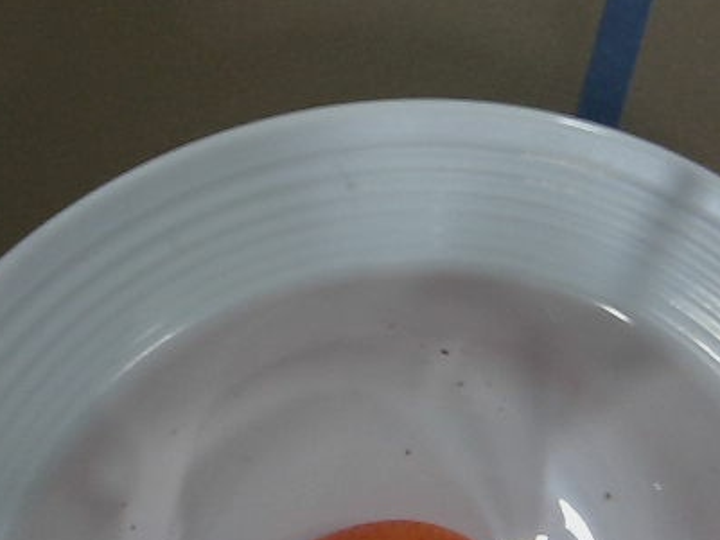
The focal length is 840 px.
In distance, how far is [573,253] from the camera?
0.500 ft

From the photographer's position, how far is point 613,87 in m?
0.180

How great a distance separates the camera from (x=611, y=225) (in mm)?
150

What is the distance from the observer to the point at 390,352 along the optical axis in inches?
6.62

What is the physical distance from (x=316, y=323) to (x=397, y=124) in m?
0.042

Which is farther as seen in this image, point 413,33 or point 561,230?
point 413,33

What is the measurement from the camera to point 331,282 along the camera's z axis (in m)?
0.153

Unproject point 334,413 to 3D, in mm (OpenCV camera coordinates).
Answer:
(-5, 29, 172)

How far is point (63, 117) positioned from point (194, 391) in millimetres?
63

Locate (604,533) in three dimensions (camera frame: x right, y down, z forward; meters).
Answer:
(0.051, 0.055, 0.178)

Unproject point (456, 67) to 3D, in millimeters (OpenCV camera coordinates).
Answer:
(21, -43, 177)

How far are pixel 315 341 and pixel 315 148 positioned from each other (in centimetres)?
4.1

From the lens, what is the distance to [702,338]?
6.12 inches

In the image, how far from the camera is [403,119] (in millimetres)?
143

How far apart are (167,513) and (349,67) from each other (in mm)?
99

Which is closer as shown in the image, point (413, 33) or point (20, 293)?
point (20, 293)

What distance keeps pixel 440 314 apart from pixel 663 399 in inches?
1.80

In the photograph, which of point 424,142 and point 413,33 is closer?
point 424,142

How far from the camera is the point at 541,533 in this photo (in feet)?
0.582

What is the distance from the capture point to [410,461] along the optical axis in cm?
17.4

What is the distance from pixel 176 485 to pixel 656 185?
108 millimetres
